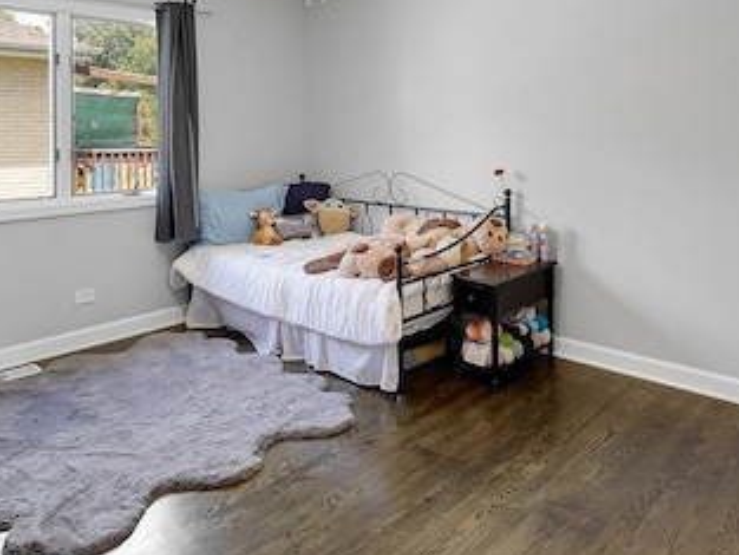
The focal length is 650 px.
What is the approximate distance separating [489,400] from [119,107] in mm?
3175

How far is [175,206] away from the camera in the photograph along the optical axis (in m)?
4.66

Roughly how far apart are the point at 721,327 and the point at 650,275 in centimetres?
46

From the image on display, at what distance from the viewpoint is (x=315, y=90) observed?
17.5 feet

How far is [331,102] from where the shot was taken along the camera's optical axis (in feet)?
17.2

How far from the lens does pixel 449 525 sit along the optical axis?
2490 mm

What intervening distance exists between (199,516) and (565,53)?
3098 millimetres

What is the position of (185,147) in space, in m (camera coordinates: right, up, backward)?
(-1.27, 0.94, -4.61)

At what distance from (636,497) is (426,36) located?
327 centimetres

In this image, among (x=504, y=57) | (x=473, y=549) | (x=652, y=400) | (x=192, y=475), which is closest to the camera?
(x=473, y=549)

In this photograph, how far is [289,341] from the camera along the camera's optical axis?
4215 millimetres

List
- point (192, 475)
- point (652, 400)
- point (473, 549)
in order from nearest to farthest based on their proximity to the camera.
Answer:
1. point (473, 549)
2. point (192, 475)
3. point (652, 400)

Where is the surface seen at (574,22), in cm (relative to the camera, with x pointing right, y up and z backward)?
(125, 154, -364)

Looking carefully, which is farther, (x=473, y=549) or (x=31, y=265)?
(x=31, y=265)

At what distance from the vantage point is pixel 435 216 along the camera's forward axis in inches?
181

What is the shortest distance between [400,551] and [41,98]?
3.56 meters

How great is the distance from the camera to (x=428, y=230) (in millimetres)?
4183

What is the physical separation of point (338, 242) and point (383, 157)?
765 millimetres

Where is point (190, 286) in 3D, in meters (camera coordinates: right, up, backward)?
(-1.30, -0.04, -5.00)

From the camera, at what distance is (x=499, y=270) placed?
3.83 meters

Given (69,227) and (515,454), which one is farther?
(69,227)

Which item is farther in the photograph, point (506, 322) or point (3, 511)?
point (506, 322)

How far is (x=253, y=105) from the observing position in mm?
5100
